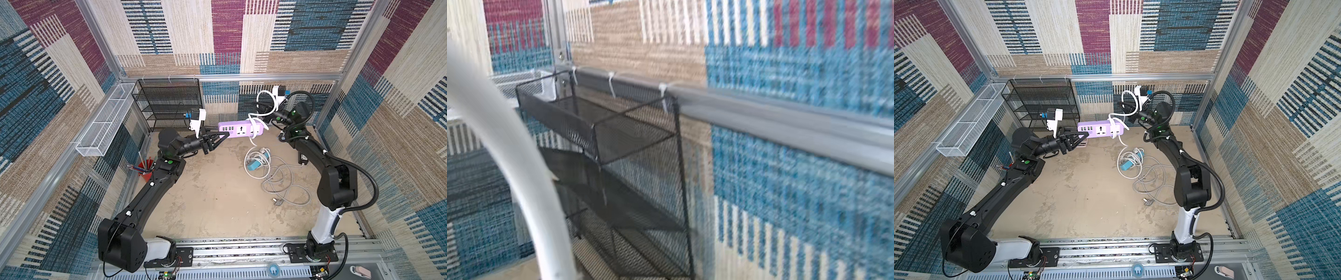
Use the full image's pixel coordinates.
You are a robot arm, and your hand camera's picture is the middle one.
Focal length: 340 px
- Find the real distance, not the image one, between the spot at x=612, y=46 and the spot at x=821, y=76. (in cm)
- 34.4 centimeters or so.
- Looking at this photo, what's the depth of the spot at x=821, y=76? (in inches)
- Approximately 14.1 inches.
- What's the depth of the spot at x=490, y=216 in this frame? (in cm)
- I'd say 74.6 centimeters.
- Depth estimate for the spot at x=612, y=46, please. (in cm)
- Close to 59.8 centimeters.
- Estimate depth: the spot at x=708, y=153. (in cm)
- Its depth is about 49.8 centimeters.
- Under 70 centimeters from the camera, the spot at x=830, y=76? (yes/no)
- yes
